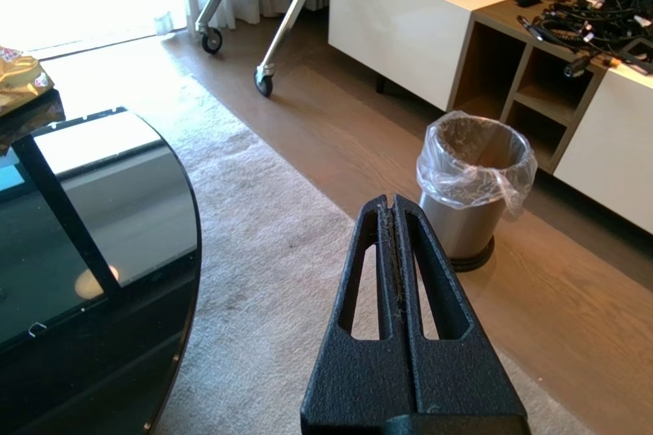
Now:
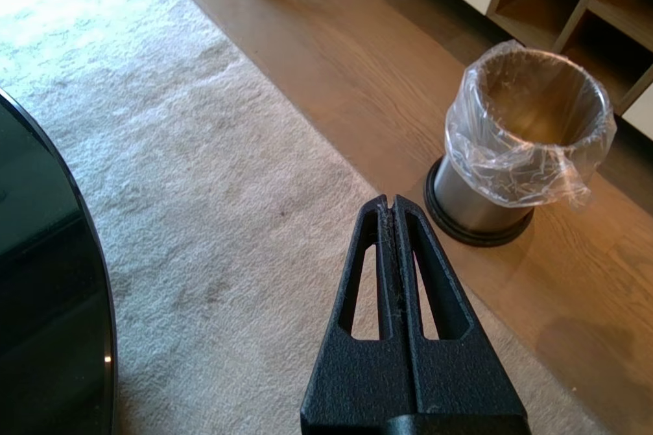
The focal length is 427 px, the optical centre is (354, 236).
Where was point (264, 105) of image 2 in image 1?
[277, 173]
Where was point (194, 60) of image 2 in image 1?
[223, 143]
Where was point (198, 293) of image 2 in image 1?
[220, 302]
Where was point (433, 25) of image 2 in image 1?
[408, 123]
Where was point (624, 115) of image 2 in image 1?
[554, 173]
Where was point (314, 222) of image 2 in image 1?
[316, 252]
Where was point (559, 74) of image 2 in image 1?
[495, 133]
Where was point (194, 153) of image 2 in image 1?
[221, 204]
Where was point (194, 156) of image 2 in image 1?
[221, 206]
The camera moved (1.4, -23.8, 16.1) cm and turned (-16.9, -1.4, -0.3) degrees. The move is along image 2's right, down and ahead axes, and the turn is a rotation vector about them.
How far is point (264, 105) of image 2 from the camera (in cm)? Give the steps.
In image 1: (277, 173)
Lens distortion: small
Without the rotation = (277, 173) rotated by (16.9, 1.4, 0.3) degrees = (282, 34)
Disparity in y = 34 − 105 = -71 px
Pixels from centre = 34 − 236 = -202 px
Depth = (focal length × move down − pixels from centre × move ahead) / disparity = (427 × (-23.8) − (-202) × 16.1) / (-71) = (-10162.6 − (-3252.2)) / (-71) = -6910.4 / (-71) = 97.3 cm
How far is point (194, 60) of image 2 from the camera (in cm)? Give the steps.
In image 1: (223, 143)
Lens distortion: small
Without the rotation = (223, 143) rotated by (16.9, 1.4, 0.3) degrees = (220, -2)
Disparity in y = -2 − 60 = -62 px
Pixels from centre = -2 − 236 = -238 px
Depth = (focal length × move down − pixels from centre × move ahead) / disparity = (427 × (-23.8) − (-238) × 16.1) / (-62) = (-10162.6 − (-3831.8)) / (-62) = -6330.8 / (-62) = 102.1 cm
